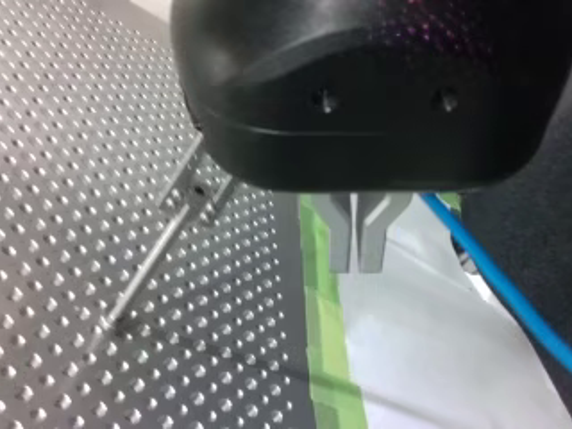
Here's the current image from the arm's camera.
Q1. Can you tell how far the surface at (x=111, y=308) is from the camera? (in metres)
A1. 0.361m.

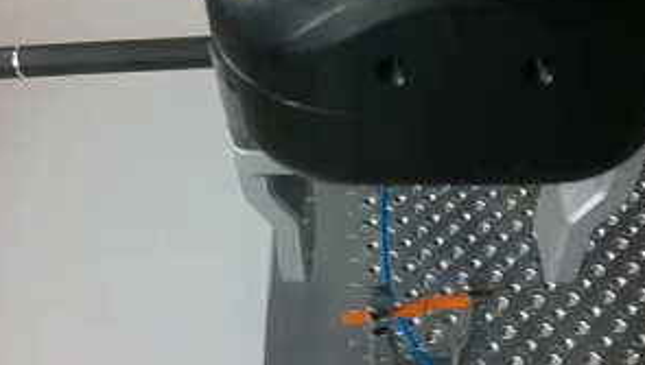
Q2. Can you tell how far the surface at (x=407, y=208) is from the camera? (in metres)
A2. 0.427m.

